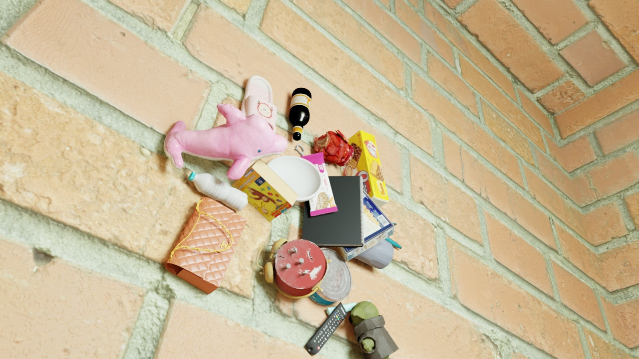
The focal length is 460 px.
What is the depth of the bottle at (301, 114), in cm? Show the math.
Edge pixels: (302, 87), (297, 140)
Physical size ≈ 15.3 cm
Size in pixels = sqrt((302 - 297)^2 + (140 - 87)^2) = 53 px
Depth = focal length * physical size / size in pixels = 460 * 15.3 / 53 = 132.8 cm
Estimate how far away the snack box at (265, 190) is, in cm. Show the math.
Edge pixels: (246, 171), (285, 210)
Physical size ≈ 12.9 cm
Size in pixels = sqrt((285 - 246)^2 + (210 - 171)^2) = 55 px
Depth = focal length * physical size / size in pixels = 460 * 12.9 / 55 = 107.9 cm
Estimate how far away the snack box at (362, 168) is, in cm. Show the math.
Edge pixels: (361, 130), (378, 205)
Physical size ≈ 22.3 cm
Size in pixels = sqrt((378 - 361)^2 + (205 - 130)^2) = 77 px
Depth = focal length * physical size / size in pixels = 460 * 22.3 / 77 = 133.2 cm
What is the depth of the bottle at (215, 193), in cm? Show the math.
Edge pixels: (188, 175), (247, 204)
Physical size ≈ 14.3 cm
Size in pixels = sqrt((247 - 188)^2 + (204 - 175)^2) = 66 px
Depth = focal length * physical size / size in pixels = 460 * 14.3 / 66 = 99.7 cm
